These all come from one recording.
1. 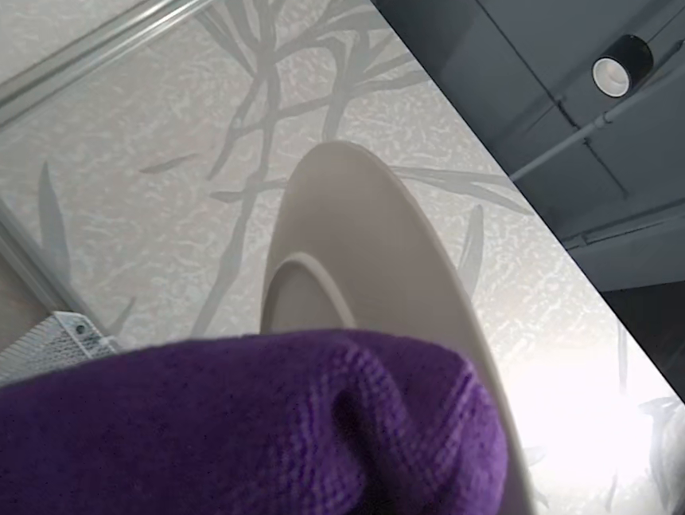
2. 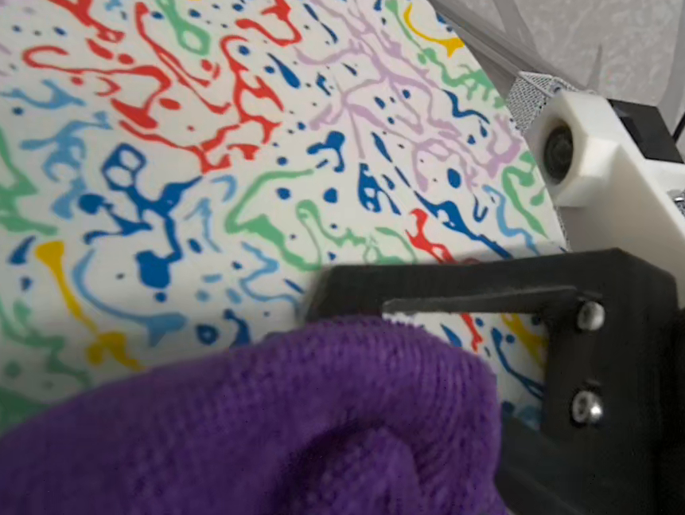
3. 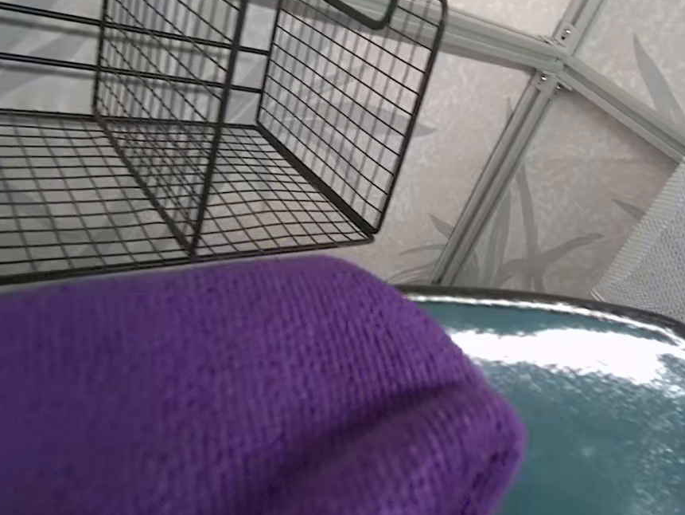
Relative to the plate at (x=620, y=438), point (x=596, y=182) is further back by 55.9 cm.
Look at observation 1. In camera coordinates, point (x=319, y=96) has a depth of 78.3 cm.
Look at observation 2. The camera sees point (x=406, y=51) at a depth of 16.9 cm.
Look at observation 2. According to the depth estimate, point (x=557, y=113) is 17.5 cm from the camera.
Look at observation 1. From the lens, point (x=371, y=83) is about 79.5 cm away.
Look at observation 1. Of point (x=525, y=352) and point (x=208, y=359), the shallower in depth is point (x=208, y=359).
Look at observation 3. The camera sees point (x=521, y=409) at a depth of 11.3 cm.
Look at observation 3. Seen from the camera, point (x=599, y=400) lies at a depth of 11.7 cm.
